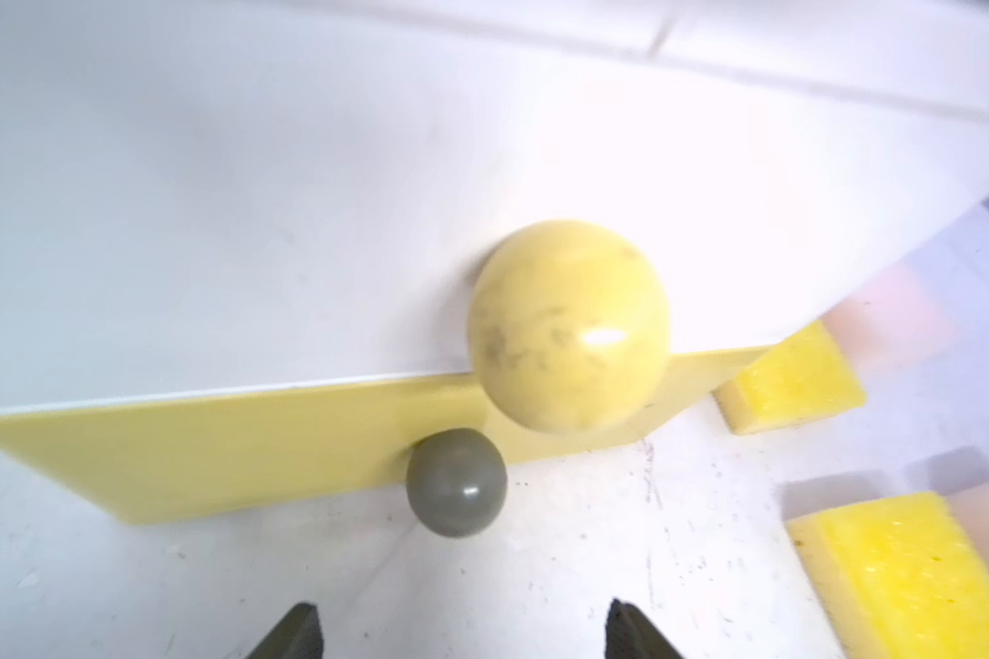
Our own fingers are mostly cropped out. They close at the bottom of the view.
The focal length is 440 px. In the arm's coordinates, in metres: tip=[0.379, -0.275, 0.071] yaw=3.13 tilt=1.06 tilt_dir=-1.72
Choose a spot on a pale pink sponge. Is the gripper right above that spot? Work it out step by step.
Pale pink sponge: pixel (889, 326)
Spot straight below the gripper: (429, 644)
Gap right in the image: about 0.237 m
Gap up in the image: about 0.139 m
Image right, in the arm's axes = (cos(yaw), sin(yaw)) = (cos(3.13), sin(3.13)) = (-1.000, 0.012)
Image up, in the arm's axes = (-sin(yaw), cos(yaw)) = (-0.012, -1.000)
Move = gap right * image right + gap up * image up = 0.237 * (-1.000, 0.012) + 0.139 * (-0.012, -1.000) = (-0.239, -0.136) m
Target = tip + move = (0.379, -0.275) + (-0.239, -0.136) = (0.140, -0.411) m
Length of the move = sqrt((-0.239)^2 + (-0.136)^2) = 0.275 m
Lined up (within 0.02 m)? 0.275 >= 0.02, so no
